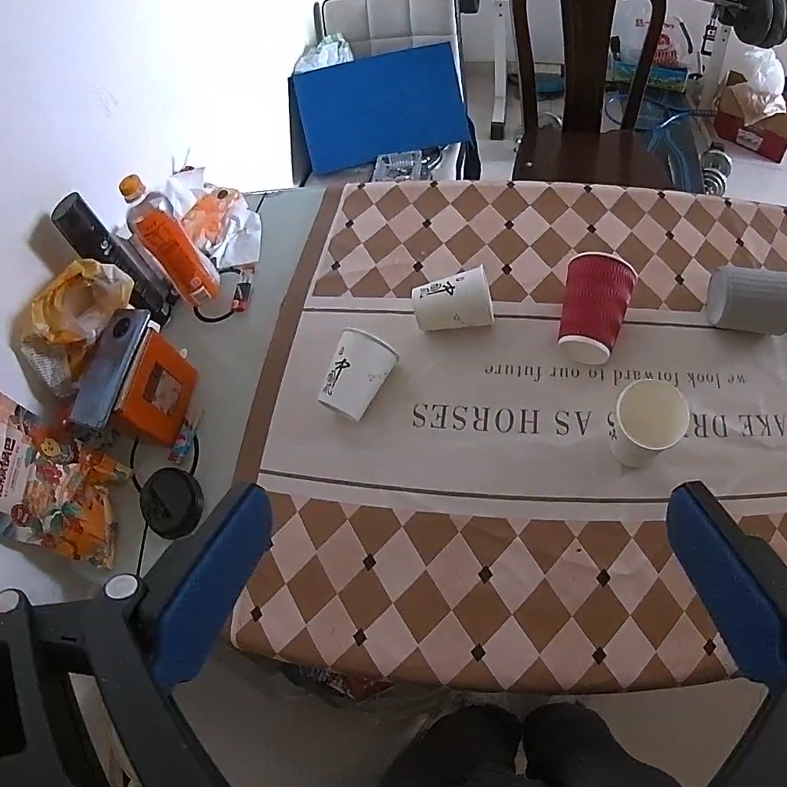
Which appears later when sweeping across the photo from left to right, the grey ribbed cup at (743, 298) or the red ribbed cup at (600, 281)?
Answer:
the grey ribbed cup
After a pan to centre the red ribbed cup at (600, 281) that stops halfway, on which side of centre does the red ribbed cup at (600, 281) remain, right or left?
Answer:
right
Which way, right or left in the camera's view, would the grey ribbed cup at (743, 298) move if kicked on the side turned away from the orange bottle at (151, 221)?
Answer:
left
